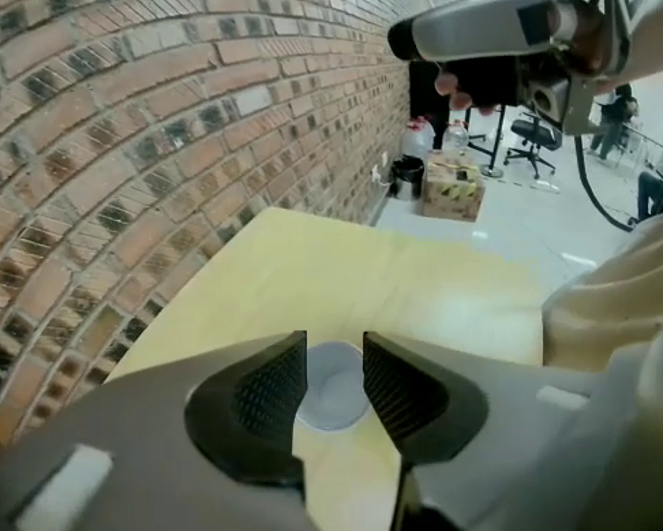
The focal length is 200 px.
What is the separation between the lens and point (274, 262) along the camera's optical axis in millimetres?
394

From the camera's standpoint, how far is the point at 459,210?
4.304 feet

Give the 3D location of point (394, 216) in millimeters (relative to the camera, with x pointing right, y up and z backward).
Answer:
(497, 376, -1527)

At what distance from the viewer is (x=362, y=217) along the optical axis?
1227 millimetres

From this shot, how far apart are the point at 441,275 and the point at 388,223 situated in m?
1.251

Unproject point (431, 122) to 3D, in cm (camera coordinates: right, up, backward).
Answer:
(106.1, 146.3, -169.7)

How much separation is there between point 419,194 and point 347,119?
103.3 centimetres

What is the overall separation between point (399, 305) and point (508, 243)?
144.6 centimetres

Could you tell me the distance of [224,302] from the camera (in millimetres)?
354

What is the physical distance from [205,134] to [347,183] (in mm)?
706

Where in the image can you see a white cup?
(333, 406)

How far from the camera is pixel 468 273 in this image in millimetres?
298

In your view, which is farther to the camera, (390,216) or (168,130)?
(390,216)

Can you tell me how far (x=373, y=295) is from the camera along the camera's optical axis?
31.3cm

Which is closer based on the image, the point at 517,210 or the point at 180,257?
the point at 180,257

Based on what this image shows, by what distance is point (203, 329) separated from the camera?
322mm

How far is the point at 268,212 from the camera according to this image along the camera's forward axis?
51.3cm

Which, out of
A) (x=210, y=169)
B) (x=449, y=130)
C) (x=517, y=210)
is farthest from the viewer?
(x=449, y=130)
